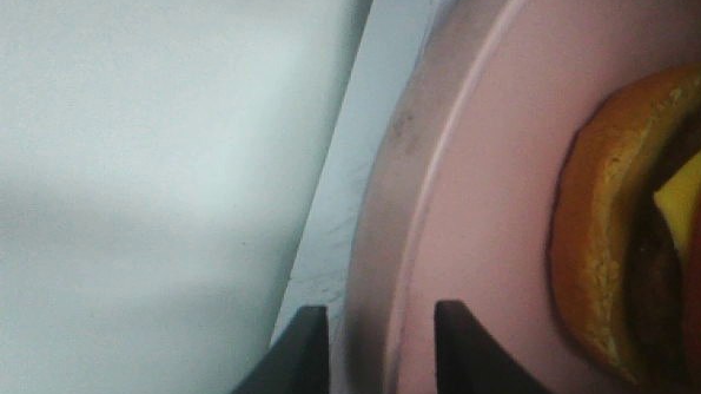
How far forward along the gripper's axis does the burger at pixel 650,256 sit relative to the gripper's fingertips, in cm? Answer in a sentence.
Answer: The remaining forward travel before the fingers are even with the burger at pixel 650,256 is 5.8cm.
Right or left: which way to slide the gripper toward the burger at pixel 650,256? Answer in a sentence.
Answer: For alignment with the burger at pixel 650,256, the direction of travel is right.
